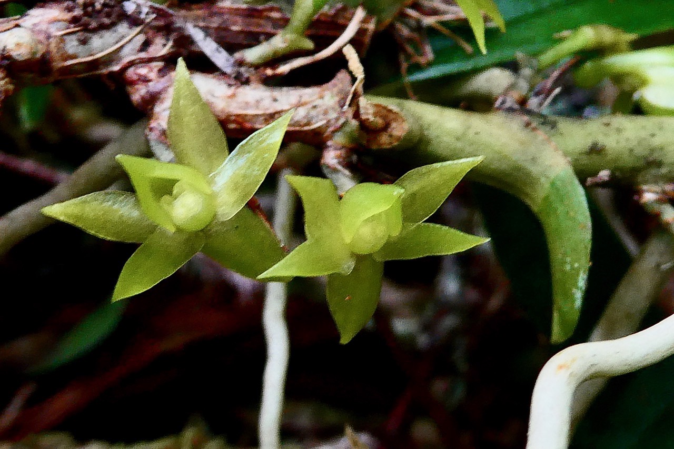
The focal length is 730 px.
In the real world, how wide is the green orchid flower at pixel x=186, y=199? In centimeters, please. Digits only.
1.9
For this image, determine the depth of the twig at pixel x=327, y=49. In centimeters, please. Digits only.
7.4
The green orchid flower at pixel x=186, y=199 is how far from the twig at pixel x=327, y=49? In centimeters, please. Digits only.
2.4
